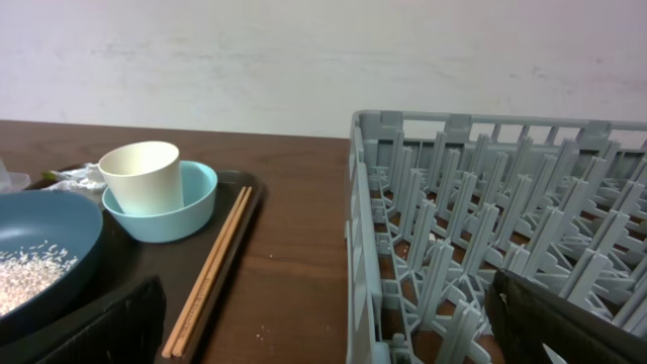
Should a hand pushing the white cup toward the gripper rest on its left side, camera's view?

yes

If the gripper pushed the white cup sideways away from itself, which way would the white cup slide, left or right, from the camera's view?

left

